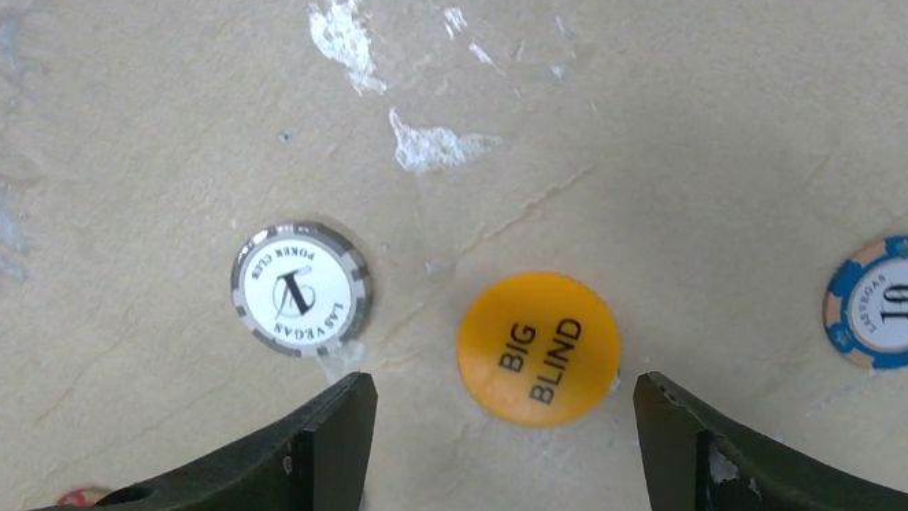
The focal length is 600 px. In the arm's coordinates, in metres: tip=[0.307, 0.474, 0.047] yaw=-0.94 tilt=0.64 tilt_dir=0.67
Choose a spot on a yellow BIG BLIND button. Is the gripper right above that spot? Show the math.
Yellow BIG BLIND button: pixel (537, 345)
Going straight down, the gripper lands at: (508, 348)
Error right in the picture ≈ 0.009 m
Error up in the picture ≈ 0.001 m
Picture right, in the arm's axes = (cos(yaw), sin(yaw)) = (cos(-0.94), sin(-0.94)) = (0.590, -0.808)
Picture up, in the arm's axes = (-sin(yaw), cos(yaw)) = (0.808, 0.590)
Move = error right × picture right + error up × picture up = 0.009 × (0.590, -0.808) + 0.001 × (0.808, 0.590) = (0.006, -0.007) m
Goal = tip + move = (0.307, 0.474) + (0.006, -0.007) = (0.313, 0.467) m
Length of the move = √(0.006² + (-0.007)²) = 0.009 m
Lined up (within 0.02 m)? 0.009 < 0.02, so yes
